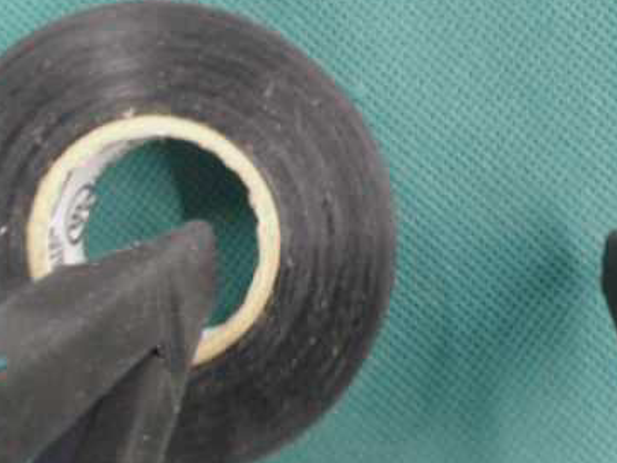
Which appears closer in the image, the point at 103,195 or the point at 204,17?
the point at 204,17

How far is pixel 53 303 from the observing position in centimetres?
12.7

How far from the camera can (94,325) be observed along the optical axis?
0.406ft

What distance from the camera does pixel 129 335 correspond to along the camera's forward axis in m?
0.134

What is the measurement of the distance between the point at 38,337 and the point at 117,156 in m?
0.063

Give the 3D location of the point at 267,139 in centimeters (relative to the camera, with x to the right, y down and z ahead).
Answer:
(-0.6, -1.3, 15.7)

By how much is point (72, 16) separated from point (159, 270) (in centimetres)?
4.1

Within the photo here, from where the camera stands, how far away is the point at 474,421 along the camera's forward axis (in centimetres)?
17.5

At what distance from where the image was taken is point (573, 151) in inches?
6.77

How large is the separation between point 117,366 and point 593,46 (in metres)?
0.091

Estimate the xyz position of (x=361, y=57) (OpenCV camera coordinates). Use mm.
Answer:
(8, -28, 174)

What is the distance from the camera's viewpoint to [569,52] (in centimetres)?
17.1

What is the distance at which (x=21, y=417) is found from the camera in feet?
0.351

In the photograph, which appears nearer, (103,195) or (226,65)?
(226,65)

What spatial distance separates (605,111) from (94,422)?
3.61 inches

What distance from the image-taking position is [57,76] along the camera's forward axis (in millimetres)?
158

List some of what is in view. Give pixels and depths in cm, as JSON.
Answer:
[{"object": "black tape roll", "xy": [305, 207], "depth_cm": 15.7}]
